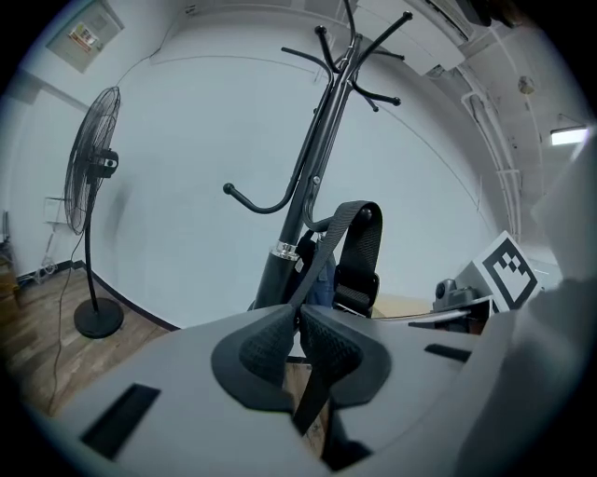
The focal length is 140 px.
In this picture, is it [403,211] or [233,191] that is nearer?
[233,191]

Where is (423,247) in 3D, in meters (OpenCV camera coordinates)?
(1.170, 0.097, 1.077)

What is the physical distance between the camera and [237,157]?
0.728 meters

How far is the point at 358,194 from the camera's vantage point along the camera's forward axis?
889 mm

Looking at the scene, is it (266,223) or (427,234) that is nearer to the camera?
(266,223)

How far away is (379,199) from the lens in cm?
92.3

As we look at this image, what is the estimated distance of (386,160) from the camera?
904 millimetres

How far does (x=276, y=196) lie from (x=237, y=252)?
406 mm

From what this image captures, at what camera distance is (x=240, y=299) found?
830 mm

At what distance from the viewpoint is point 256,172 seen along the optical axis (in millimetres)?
759

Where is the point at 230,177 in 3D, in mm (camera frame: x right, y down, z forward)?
(-392, -347, 737)

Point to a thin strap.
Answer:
[326,252]

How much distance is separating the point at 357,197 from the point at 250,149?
0.745 m

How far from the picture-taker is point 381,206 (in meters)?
0.934

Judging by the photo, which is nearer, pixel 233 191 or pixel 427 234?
pixel 233 191

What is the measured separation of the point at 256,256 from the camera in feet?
2.669

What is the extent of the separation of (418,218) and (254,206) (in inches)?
54.59

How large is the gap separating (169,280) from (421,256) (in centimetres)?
206.4
